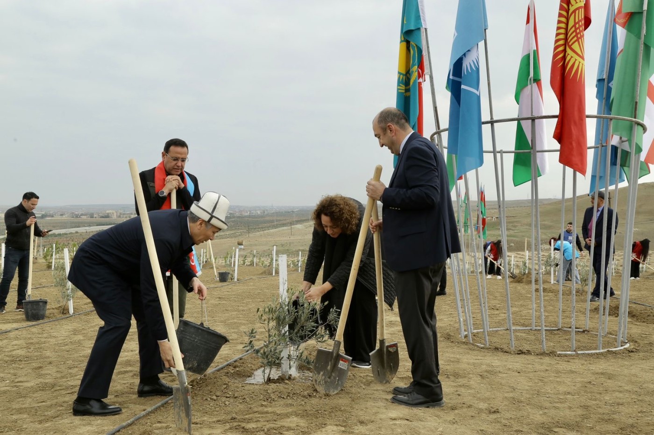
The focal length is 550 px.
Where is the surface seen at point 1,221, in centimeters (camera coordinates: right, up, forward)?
(-4595, -63, 7775)

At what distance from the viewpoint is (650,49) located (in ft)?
17.2

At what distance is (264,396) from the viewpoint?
3826 mm

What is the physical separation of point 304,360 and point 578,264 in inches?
470

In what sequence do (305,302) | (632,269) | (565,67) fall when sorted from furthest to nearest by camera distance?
(632,269) > (565,67) > (305,302)

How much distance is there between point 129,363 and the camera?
5.20 meters

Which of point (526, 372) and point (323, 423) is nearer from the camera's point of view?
point (323, 423)

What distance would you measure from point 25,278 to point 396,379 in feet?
22.1

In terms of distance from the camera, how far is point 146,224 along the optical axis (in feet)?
10.8

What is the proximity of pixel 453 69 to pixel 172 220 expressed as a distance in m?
3.16

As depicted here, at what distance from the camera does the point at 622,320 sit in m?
5.61

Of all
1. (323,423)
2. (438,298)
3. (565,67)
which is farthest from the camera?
(438,298)

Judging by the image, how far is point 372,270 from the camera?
185 inches

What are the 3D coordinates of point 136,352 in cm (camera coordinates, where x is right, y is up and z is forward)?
(-196, -140, 569)

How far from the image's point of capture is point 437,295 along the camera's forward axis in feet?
35.8

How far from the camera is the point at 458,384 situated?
430 cm

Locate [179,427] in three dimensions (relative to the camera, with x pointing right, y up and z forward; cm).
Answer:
(-85, -121, 318)

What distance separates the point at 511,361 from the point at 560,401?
1301 mm

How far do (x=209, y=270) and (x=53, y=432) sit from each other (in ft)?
52.6

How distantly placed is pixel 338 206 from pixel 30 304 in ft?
17.8

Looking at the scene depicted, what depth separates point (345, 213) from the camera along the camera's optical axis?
4.41 meters

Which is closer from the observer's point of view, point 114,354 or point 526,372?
point 114,354

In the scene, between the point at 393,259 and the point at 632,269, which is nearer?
the point at 393,259
